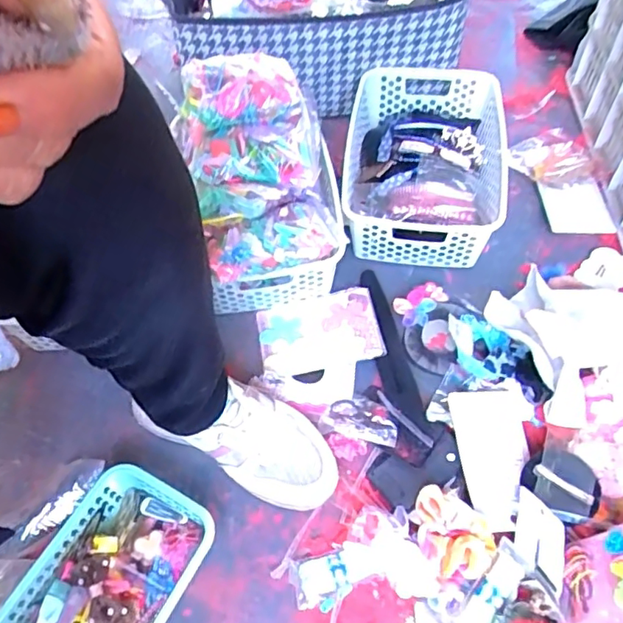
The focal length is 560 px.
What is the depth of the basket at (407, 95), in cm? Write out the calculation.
Edges: (426, 68), (426, 267)
True size ≈ 26.5 cm
Apparent size = 267 - 68 = 199 px
Distance from the camera = focal length · true size / apparent size = 560 · 26.5 / 199 = 74.6 cm
